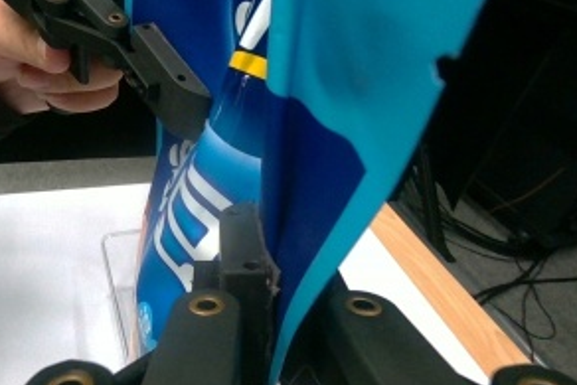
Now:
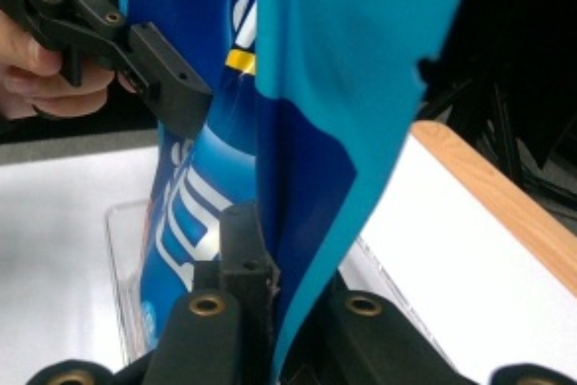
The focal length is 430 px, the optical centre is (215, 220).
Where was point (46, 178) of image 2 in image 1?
[43, 206]
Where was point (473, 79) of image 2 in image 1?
hidden
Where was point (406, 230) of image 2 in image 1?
hidden
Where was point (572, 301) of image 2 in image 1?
[435, 311]
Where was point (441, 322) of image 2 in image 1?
hidden
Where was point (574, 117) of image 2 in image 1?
[481, 168]
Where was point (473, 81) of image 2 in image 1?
hidden
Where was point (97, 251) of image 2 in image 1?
[89, 267]
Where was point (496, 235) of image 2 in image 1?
[391, 264]
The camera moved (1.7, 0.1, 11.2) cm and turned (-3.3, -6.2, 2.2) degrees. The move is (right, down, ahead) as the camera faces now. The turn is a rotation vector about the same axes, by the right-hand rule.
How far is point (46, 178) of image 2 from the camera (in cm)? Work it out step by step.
Match in image 1: (43, 206)
Lens distortion: small
Without the rotation = (43, 206) rotated by (3.3, 6.2, -2.2) degrees = (94, 188)
Shift in x = 94 - 46 = 48 px
Pixels from centre = 94 - 215 = -121 px
Depth = (focal length * move right - pixels from centre * move ahead) / shift = (430 * 1.7 - (-121) * 11.2) / 48 = (731 - (-1355.2)) / 48 = 2086.2 / 48 = 43.5 cm
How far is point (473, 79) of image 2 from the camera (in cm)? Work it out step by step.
Match in image 1: hidden, so can't triangulate
Depth: about 129.4 cm
